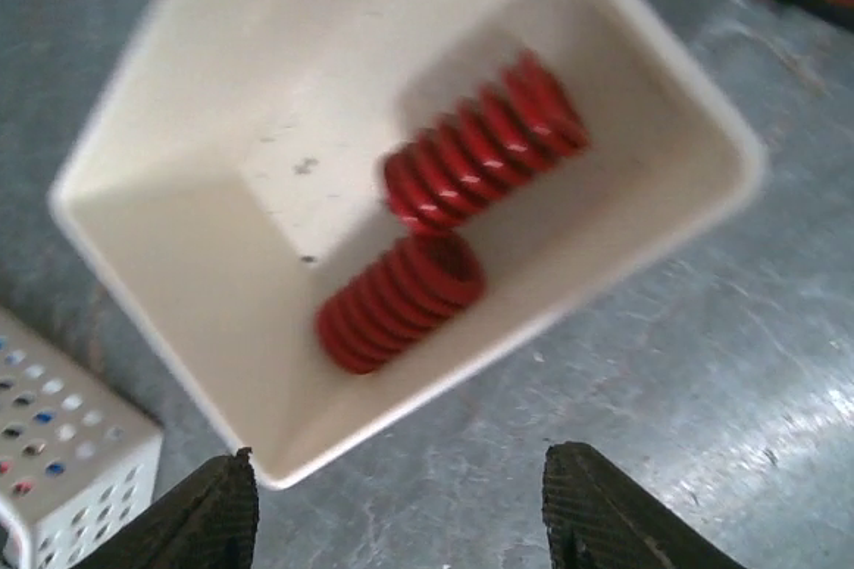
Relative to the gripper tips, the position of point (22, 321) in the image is higher.
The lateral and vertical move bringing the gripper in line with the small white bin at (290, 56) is 30 mm left and 54 mm up.
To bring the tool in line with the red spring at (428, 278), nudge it right.
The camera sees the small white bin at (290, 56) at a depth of 189 mm.
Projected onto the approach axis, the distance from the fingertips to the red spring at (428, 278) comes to 80 mm.
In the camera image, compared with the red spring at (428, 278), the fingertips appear lower.
